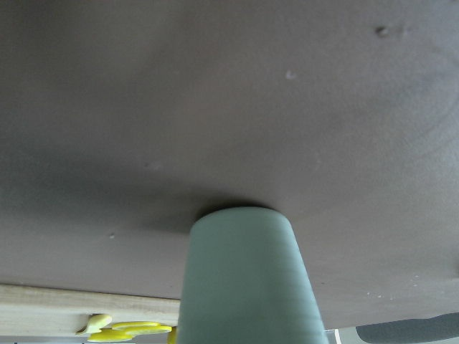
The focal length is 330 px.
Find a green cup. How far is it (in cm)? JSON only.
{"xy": [247, 294], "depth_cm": 14.0}
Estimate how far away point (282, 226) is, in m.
0.17
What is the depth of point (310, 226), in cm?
20.4
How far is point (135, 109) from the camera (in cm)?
10.6
